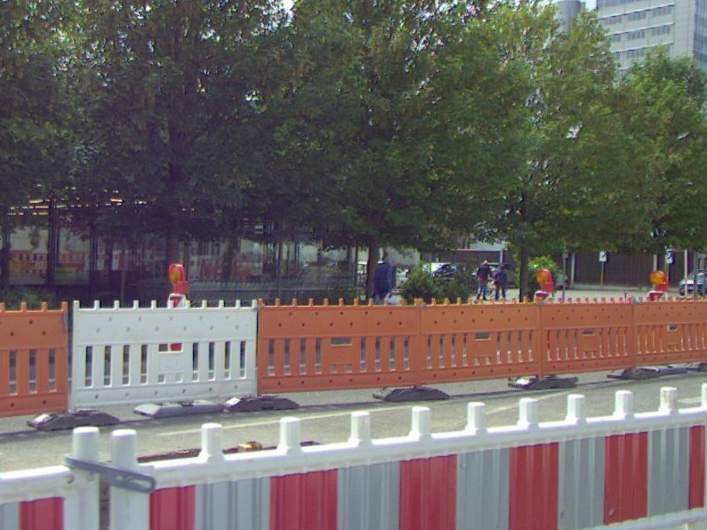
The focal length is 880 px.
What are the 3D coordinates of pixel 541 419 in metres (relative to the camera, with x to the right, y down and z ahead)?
(1.78, 1.47, 9.24)

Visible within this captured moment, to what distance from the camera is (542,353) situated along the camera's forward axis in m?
12.7

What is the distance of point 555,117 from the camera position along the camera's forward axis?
24.7m

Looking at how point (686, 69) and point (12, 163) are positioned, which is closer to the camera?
point (12, 163)

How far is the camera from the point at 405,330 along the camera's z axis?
10.5m

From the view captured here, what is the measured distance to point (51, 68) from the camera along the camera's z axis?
1339 centimetres

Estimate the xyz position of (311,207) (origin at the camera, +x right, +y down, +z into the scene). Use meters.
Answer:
(-0.94, -1.19, 19.13)

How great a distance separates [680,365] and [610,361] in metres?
2.15

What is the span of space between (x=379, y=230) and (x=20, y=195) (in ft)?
36.3

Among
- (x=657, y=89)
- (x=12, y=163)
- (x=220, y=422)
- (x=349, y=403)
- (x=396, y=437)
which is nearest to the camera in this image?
(x=396, y=437)

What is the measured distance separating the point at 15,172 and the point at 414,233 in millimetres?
10864

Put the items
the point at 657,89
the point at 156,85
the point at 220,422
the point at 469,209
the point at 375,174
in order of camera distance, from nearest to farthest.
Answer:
the point at 220,422 < the point at 156,85 < the point at 375,174 < the point at 469,209 < the point at 657,89

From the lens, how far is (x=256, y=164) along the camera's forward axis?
15851 mm

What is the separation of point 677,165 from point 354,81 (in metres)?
15.6

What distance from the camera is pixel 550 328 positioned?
40.5 feet

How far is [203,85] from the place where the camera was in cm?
1675

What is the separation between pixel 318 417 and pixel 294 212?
928 cm

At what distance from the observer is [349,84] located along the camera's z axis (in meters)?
18.8

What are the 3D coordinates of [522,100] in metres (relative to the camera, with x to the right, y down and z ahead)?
(4.46, -4.33, 25.61)

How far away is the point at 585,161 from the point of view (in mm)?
28527

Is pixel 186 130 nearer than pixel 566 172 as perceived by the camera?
Yes

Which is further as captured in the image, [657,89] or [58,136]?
[657,89]

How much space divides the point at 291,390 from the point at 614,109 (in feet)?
66.7
